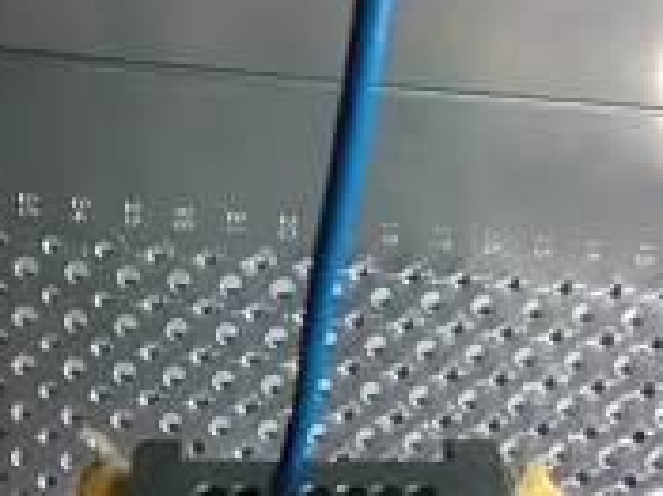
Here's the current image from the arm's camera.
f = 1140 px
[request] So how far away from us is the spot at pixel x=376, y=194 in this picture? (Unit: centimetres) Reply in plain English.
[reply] Looks like 44.1 centimeters.
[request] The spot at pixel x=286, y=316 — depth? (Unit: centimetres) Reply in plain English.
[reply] The depth is 45.0 centimeters.
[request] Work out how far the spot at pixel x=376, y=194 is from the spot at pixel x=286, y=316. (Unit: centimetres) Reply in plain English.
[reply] Straight line: 6.0 centimeters.
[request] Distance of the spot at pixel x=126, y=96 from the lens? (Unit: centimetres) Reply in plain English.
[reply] Looks like 42.8 centimeters.
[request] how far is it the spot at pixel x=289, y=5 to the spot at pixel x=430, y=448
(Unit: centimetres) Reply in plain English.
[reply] Just about 18.4 centimeters.
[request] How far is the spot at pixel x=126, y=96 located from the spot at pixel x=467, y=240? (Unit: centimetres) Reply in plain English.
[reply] Straight line: 14.1 centimeters.
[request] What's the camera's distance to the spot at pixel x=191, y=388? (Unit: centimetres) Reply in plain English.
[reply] It's 45.5 centimeters away.
